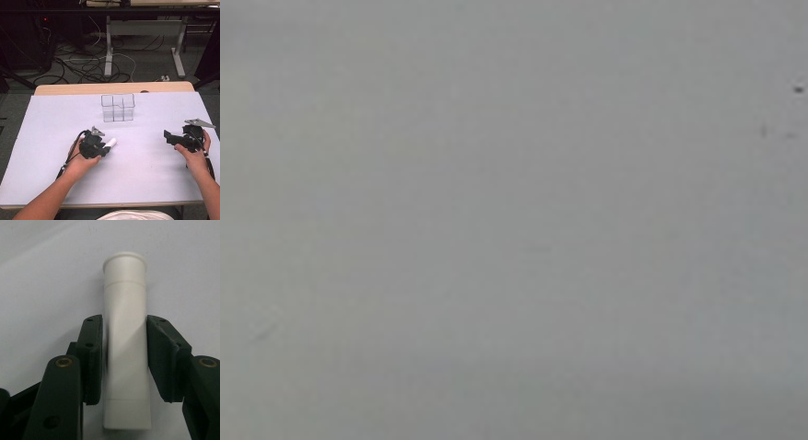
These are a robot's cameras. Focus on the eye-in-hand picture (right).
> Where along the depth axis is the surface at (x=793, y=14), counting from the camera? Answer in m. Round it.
The camera is 0.24 meters from the surface at (x=793, y=14).
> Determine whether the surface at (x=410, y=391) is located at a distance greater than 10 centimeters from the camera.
yes
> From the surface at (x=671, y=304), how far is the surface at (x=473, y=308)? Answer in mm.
Close to 40 millimeters.
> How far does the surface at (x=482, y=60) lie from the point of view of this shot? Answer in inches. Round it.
Maybe 9 inches.
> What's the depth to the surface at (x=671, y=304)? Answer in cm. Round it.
Around 18 centimeters.
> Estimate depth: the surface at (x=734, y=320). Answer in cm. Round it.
Close to 18 centimeters.
